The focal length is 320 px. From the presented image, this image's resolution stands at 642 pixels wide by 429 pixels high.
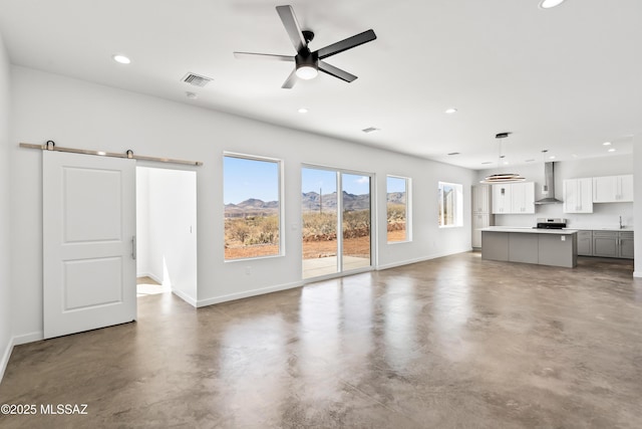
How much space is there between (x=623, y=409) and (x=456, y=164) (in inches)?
341

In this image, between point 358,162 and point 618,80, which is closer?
point 618,80

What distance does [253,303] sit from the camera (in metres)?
4.73

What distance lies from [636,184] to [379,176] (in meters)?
4.89

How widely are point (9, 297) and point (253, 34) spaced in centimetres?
346

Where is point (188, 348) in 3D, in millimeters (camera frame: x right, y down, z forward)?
(-1342, 1347, 3223)

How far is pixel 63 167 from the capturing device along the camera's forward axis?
139 inches

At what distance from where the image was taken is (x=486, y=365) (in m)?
2.78

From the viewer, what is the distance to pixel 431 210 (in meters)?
9.12

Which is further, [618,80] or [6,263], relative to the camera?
[618,80]

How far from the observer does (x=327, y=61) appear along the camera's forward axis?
3.33m

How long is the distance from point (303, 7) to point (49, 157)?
3.13 metres

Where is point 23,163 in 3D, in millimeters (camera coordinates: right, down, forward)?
(-3115, -536, 3344)

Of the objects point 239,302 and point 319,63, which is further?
point 239,302

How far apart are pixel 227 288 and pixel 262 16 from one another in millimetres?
3704

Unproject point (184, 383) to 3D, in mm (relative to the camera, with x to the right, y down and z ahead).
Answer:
(-1090, 1341, 2541)

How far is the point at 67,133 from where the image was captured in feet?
11.8

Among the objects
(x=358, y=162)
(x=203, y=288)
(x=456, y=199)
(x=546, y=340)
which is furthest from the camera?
(x=456, y=199)

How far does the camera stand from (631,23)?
260 centimetres

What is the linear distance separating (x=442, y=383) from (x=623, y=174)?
9.85 metres

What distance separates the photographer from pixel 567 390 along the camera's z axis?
238 cm

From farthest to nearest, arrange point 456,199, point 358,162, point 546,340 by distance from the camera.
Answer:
point 456,199 → point 358,162 → point 546,340

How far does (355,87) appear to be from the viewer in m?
3.96
